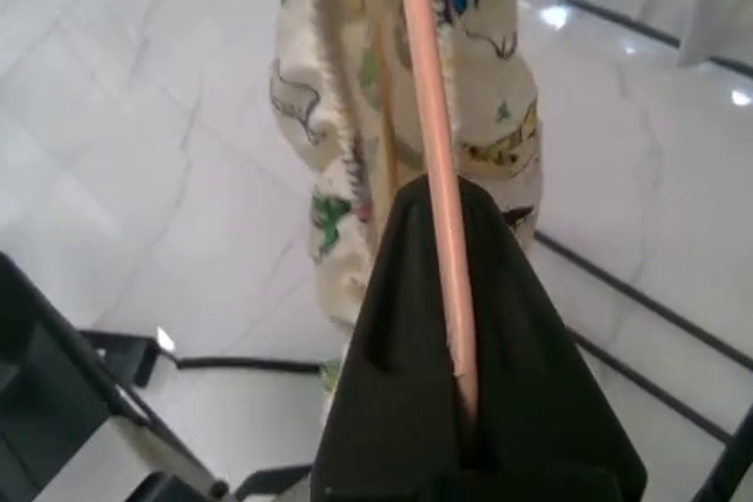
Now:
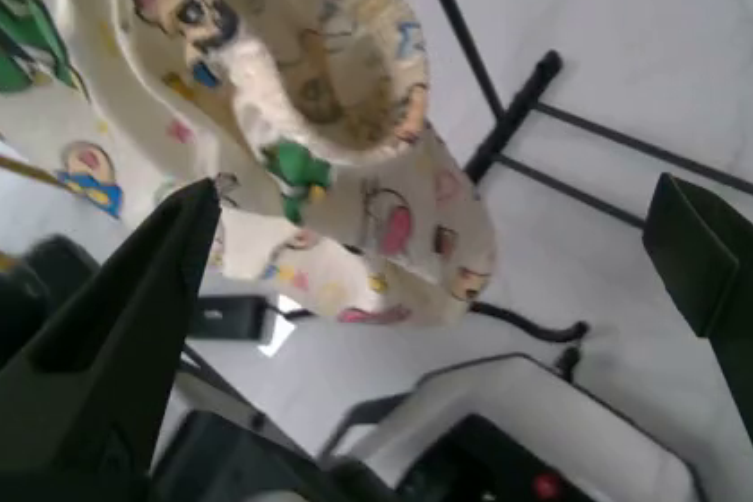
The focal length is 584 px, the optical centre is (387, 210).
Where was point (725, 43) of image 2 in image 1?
[635, 169]
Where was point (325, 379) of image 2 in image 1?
[216, 441]
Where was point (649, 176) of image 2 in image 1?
[562, 277]
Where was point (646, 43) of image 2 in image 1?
[569, 156]
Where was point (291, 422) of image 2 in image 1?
hidden
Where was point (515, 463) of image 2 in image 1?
out of view
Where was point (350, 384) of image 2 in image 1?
[243, 450]
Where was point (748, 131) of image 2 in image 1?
[649, 250]
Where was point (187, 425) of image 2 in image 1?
[147, 492]
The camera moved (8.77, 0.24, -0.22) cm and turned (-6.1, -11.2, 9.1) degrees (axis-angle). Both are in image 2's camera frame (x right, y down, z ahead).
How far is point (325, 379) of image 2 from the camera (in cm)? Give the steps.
Match in image 1: (216, 441)
Lens distortion: small
Corrected for the turn = (216, 441) rotated by (6.1, 11.2, -9.1) degrees = (369, 380)
Parallax in x = 369 − 325 = 44 px
Pixels from centre = 369 − 387 = -18 px
Depth = (focal length × move right − pixels from centre × move ahead) / parallax = (584 × 8.77 − (-18) × (-0.22)) / 44 = (5121.68 − 3.96) / 44 = 5117.72 / 44 = 116.3 cm
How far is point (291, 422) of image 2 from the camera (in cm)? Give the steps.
Match in image 1: hidden, so can't triangulate
Estimated depth ≈ 117.0 cm
